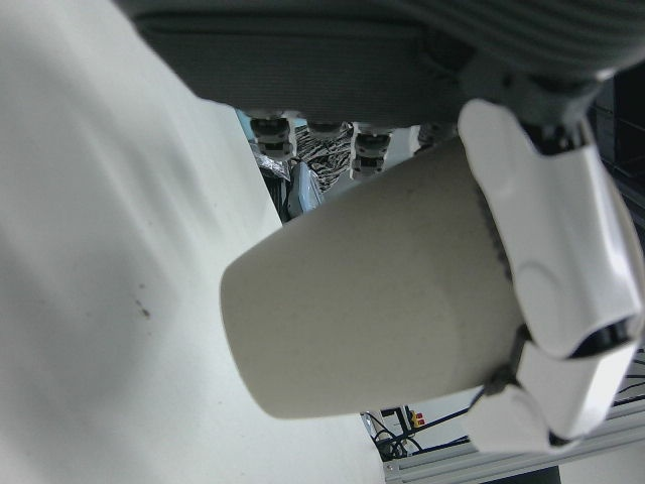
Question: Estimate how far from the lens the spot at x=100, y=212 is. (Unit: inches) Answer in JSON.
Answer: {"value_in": 7.4}

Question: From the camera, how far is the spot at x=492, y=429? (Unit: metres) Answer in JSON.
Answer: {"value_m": 0.101}

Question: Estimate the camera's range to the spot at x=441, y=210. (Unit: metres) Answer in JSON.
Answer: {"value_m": 0.103}

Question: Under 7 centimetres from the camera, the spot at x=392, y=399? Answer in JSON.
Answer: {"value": false}

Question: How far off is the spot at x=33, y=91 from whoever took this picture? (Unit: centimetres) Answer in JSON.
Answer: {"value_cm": 17.0}

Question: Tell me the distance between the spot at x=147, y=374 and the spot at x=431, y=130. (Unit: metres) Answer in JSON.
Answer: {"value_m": 0.145}

